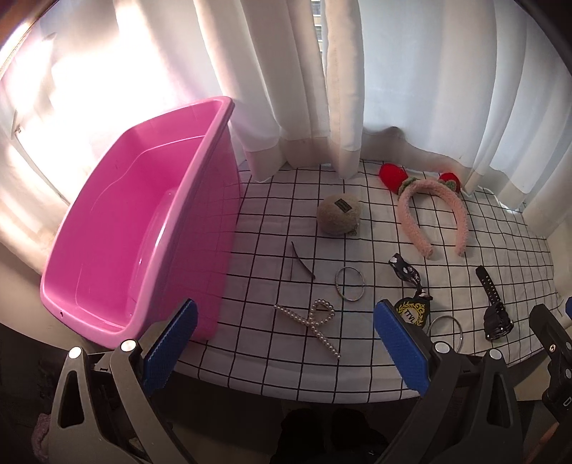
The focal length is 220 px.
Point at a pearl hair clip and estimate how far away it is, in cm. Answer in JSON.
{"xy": [310, 323], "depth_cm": 28.2}
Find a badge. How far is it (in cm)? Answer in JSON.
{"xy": [413, 310], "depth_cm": 25.0}
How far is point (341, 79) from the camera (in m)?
0.240
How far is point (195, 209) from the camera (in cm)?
21.1
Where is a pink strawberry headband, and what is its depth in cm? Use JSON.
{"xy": [430, 210], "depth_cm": 35.1}
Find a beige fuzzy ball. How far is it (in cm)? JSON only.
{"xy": [339, 213], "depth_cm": 31.9}
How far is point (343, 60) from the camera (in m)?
0.212
